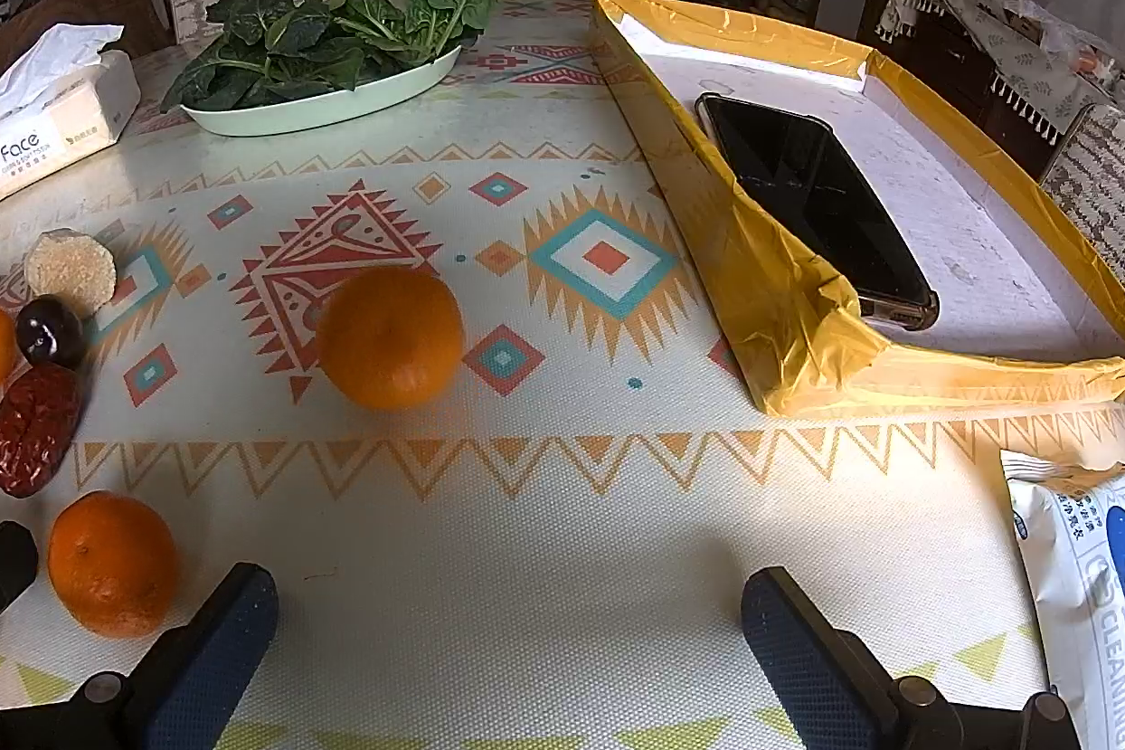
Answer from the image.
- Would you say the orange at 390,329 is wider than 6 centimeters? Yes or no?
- no
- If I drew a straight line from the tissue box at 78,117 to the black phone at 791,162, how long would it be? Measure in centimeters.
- 40.9 centimeters
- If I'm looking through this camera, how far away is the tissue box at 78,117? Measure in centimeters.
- 23.6 centimeters
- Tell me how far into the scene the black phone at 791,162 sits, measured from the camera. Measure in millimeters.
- 206 millimeters
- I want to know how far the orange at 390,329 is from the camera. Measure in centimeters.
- 12.9 centimeters
